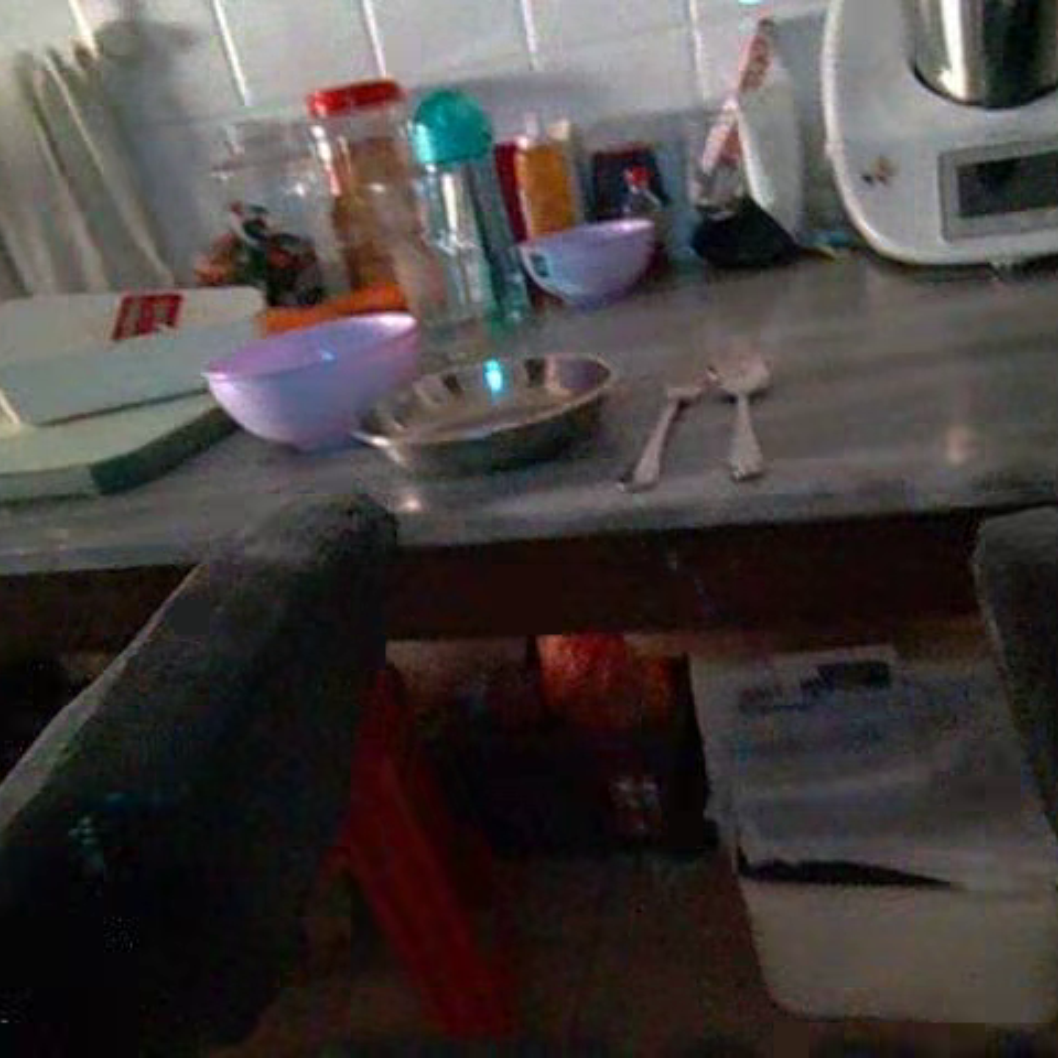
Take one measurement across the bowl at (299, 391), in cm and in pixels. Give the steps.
Real size ≈ 12.0 cm
Edges: (226, 409), (416, 363)
Size in pixels = sqrt((416 - 226)^2 + (409 - 363)^2) = 195 px
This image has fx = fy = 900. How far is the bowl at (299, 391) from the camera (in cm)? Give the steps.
Depth = focal length * real size / size in pixels = 900 * 12.0 / 195 = 55.4 cm
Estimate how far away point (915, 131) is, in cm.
73.7
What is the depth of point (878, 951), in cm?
86.9
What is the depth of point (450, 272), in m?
0.767
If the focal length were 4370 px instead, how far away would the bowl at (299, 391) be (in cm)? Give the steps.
Depth = focal length * real size / size in pixels = 4370 * 12.0 / 195 = 268.9 cm
